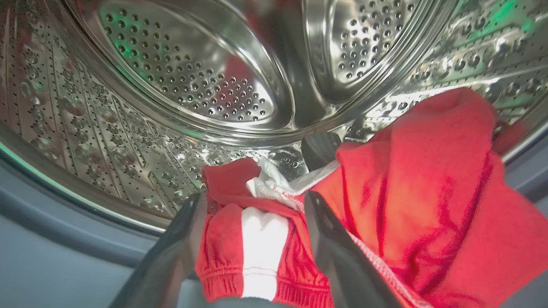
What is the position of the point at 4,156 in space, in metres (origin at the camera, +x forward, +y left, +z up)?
(0.124, 0.151, -0.001)

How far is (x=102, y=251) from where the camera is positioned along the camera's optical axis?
14.9 centimetres

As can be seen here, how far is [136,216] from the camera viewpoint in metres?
0.182

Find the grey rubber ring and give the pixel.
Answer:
(0, 246)

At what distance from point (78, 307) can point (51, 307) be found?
13mm

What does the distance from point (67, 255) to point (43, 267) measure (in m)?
0.014

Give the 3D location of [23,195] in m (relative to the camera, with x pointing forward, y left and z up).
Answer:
(0.125, 0.139, -0.023)

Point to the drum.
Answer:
(181, 70)

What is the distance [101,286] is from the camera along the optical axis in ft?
0.448

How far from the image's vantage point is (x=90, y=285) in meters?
0.133

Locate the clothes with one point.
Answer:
(416, 195)

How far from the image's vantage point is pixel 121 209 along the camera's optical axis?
0.578ft

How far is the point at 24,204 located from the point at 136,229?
0.070m

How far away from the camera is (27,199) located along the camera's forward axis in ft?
0.415

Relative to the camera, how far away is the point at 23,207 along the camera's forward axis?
4.83 inches

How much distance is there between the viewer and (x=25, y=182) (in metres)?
0.129
